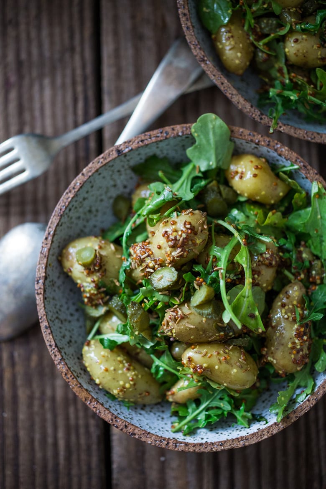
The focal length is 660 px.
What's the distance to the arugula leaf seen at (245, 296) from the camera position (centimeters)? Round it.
35 centimeters.
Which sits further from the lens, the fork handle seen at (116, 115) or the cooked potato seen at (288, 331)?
The fork handle.
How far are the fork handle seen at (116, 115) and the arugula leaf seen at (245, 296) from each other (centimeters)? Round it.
17 centimeters.
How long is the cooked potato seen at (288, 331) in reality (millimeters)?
52 millimeters.
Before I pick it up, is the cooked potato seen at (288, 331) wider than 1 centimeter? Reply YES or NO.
YES.
